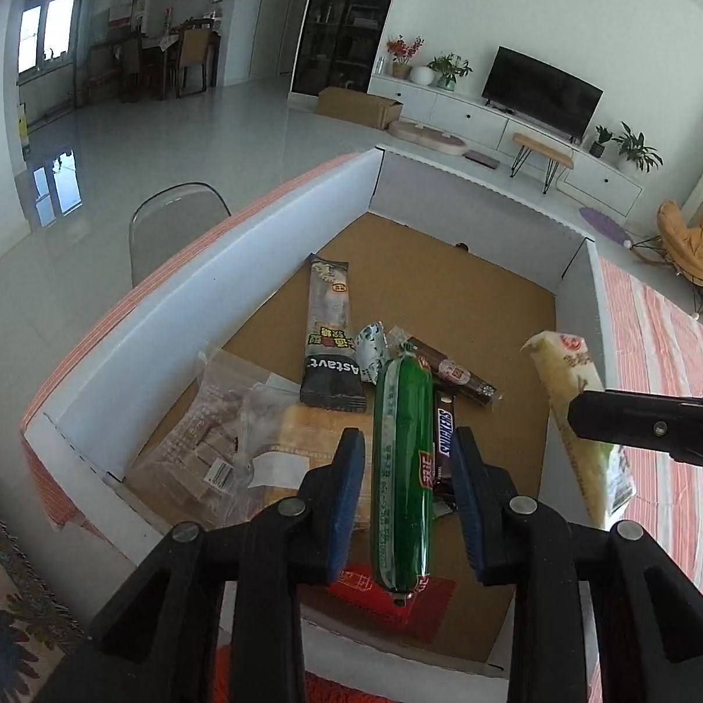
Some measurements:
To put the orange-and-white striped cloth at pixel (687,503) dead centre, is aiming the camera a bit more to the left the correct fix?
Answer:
no
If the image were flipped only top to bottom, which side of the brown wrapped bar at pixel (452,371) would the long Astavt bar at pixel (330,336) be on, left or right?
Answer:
left
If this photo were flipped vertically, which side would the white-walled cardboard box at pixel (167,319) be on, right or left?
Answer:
left
